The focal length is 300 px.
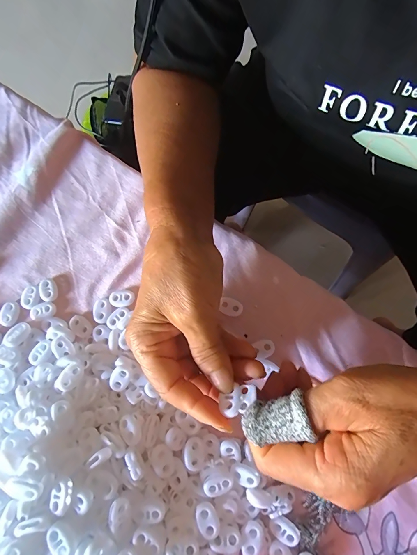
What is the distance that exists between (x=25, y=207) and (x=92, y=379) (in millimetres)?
185

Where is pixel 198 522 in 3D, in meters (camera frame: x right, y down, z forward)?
(-0.007, 0.173, 0.213)

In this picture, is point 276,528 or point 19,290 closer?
point 276,528

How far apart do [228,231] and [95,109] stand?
0.597 meters

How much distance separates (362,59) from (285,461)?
0.843 ft

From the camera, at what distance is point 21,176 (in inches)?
12.01

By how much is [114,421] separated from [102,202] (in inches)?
8.02

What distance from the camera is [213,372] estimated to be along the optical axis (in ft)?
0.662

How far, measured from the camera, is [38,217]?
0.300 metres

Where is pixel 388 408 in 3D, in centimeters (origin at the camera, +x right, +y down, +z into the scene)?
(9.1, 6.6, 15.3)

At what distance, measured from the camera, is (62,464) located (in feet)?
0.695

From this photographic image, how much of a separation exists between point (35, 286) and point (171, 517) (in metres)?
0.220

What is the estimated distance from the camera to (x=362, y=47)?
0.196 metres

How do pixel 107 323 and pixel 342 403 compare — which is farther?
pixel 107 323

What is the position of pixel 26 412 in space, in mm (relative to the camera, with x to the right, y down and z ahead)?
(-136, 101, 225)

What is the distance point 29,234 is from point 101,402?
0.179m

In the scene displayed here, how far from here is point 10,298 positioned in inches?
11.01

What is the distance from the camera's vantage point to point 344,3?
7.21 inches

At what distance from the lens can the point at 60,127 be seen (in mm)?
321

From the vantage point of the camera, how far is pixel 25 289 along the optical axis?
0.277m

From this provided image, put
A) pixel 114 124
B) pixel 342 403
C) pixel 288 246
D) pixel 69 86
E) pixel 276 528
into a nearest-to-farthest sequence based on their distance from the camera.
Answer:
pixel 342 403
pixel 276 528
pixel 114 124
pixel 288 246
pixel 69 86

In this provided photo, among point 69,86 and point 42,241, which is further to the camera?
point 69,86

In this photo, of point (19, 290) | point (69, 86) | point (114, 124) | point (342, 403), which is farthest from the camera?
point (69, 86)
